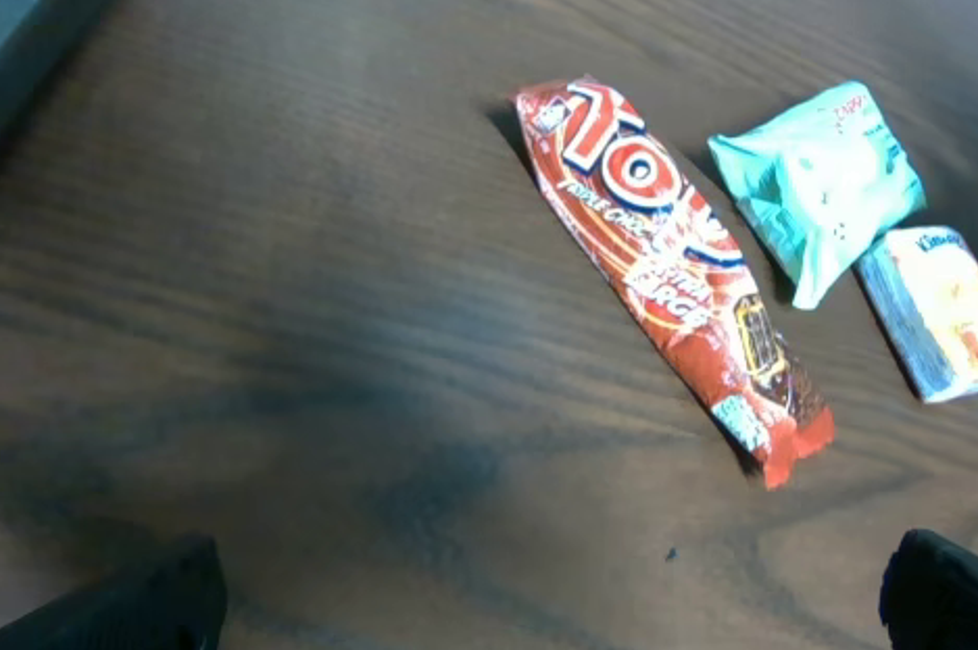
Q1. If the small orange packet at (943, 315) were nudged slightly to the right in the image, would the gap between it and the red bar in the photo shrink?
A1. No.

Q2. If the gripper were directly over the red bar but should be over the small orange packet at (943, 315), which way should it shift to correct the error, left or right?
A2. Right.

Q3. If a scanner read this picture from top to bottom, which of the small orange packet at (943, 315) or the teal packet at (824, 180) would get scanned last?
A3. The small orange packet.

